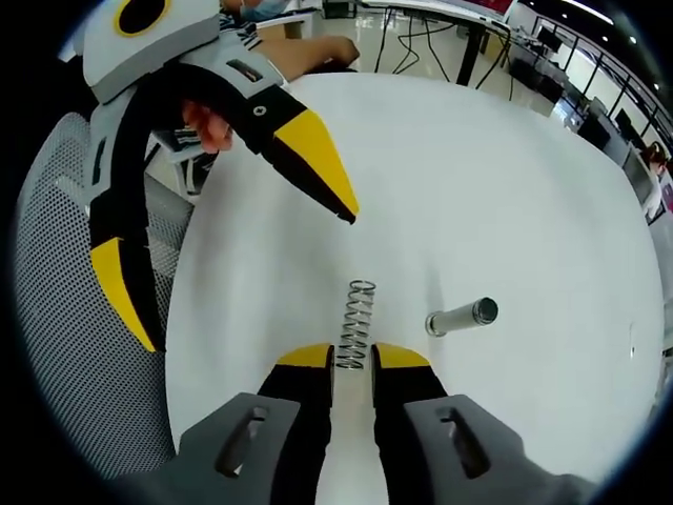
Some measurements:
- Compute the depth of the spring in camera coordinates.
- 126 millimetres
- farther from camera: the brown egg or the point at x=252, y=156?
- Brown egg not found
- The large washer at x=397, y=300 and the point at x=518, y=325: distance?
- Large washer not visible
- Estimate the camera's range to the pin.
- 86 millimetres
